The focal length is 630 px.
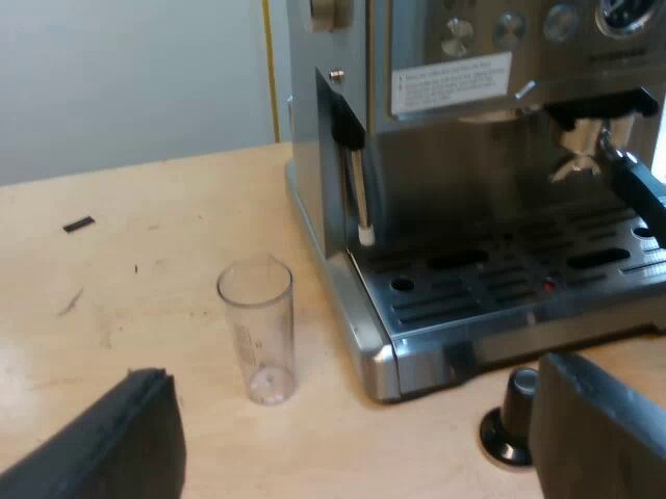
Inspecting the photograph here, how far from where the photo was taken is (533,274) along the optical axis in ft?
1.673

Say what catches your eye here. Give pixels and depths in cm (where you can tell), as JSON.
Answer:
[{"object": "white label", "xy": [450, 83], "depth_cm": 34.3}, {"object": "tamper", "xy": [510, 420], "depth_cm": 42.5}, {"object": "measuring glass", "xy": [256, 330]}, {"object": "holder", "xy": [614, 171], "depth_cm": 44.4}, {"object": "drip tray", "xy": [500, 281], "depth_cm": 50.4}, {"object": "steam wand", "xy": [359, 198], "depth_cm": 48.5}]

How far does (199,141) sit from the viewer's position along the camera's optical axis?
1189 mm

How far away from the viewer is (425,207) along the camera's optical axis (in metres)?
0.536

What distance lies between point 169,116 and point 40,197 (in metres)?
0.475

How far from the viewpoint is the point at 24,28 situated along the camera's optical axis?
3.382 feet

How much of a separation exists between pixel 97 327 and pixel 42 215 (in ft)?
0.670

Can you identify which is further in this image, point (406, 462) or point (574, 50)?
point (406, 462)

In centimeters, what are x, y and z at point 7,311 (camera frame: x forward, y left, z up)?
(57.9, 30.3, -4.2)

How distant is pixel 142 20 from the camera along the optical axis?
42.01 inches

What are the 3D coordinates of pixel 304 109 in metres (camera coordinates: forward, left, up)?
(0.513, 0.030, 0.127)

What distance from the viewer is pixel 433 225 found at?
21.71 inches

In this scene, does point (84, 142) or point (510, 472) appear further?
point (84, 142)

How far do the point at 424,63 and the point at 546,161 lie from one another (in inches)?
9.92

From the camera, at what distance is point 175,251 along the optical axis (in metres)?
0.637

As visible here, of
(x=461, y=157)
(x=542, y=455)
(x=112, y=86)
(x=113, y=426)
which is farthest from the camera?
(x=112, y=86)

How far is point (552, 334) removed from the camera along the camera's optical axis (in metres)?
0.485

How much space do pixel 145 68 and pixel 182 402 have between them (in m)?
0.791
